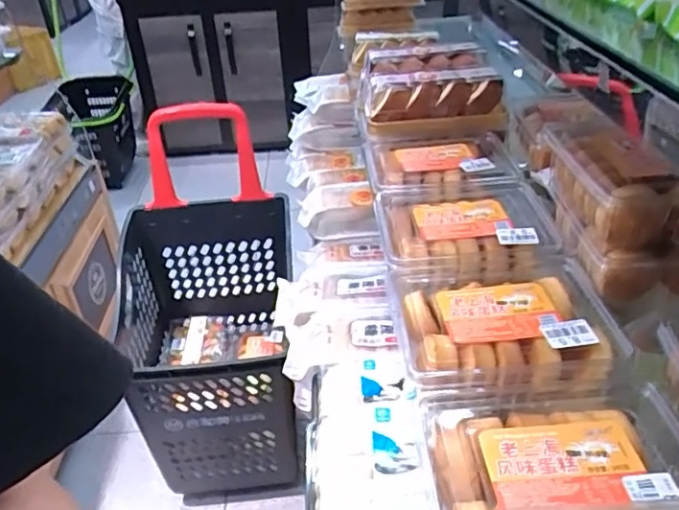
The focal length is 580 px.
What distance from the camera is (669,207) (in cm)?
52.8

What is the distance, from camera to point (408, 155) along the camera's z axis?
77.9cm

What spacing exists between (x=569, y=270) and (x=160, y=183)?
1137 mm

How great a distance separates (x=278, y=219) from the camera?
1.36 metres

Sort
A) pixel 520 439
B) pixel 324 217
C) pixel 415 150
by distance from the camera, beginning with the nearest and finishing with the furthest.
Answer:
pixel 520 439 < pixel 415 150 < pixel 324 217

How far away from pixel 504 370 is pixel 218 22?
2.38 metres

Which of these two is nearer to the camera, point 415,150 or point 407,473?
point 407,473

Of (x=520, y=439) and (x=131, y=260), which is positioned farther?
(x=131, y=260)

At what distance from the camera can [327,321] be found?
35.57 inches

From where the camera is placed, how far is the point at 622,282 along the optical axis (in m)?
0.58

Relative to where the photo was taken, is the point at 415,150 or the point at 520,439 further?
the point at 415,150

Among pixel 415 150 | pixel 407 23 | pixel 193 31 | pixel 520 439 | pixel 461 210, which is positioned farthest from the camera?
pixel 193 31

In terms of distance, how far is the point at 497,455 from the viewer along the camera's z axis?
38.7 cm

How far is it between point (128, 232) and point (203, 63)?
148.6 cm

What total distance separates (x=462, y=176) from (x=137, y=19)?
2285mm

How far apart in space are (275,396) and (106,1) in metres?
2.15

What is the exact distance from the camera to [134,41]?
253.2 centimetres

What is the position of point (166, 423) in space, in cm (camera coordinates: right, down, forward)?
(-36.1, 35.1, 120.3)

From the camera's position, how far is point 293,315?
945mm

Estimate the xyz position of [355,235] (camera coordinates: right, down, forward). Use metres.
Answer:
(0.033, -0.041, 1.191)

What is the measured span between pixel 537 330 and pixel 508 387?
75 mm

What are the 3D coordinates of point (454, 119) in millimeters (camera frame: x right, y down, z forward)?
(158, -187, 797)

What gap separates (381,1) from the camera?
1.45 m
